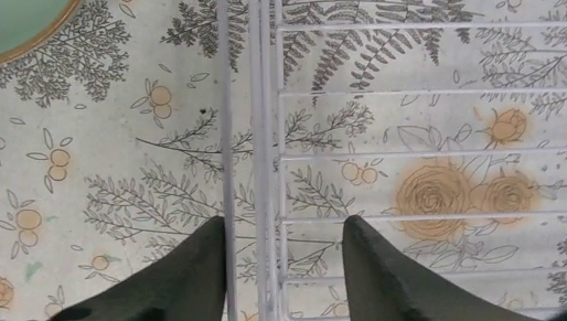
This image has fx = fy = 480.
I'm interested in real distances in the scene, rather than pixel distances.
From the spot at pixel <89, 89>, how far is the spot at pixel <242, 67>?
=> 7.8 cm
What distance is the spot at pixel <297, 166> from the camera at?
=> 25.0 cm
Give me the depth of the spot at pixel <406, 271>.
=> 9.6 cm
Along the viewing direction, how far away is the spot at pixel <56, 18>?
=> 18.8 cm
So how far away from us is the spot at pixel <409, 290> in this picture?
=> 8.6 cm
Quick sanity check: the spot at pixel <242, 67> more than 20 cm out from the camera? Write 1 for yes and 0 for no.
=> 1
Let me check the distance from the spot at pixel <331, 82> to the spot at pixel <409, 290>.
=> 17.3 cm
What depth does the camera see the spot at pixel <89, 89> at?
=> 24.2 cm
